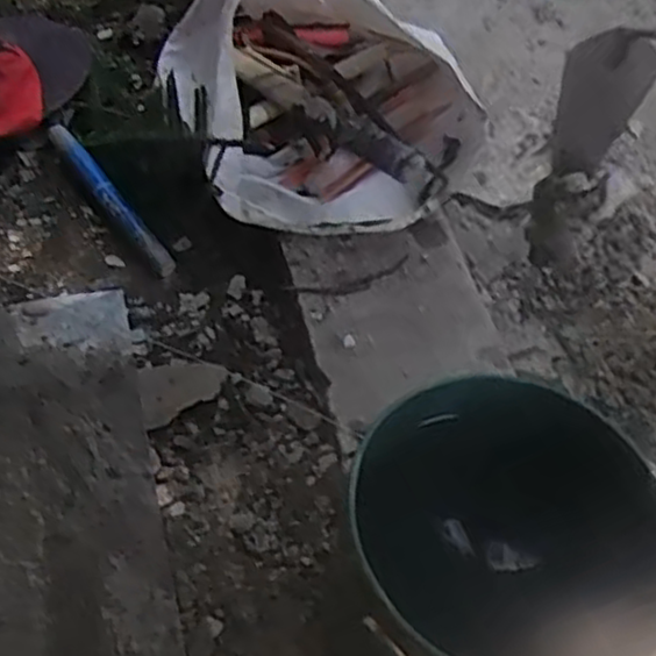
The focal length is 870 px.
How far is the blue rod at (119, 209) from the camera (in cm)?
90.6
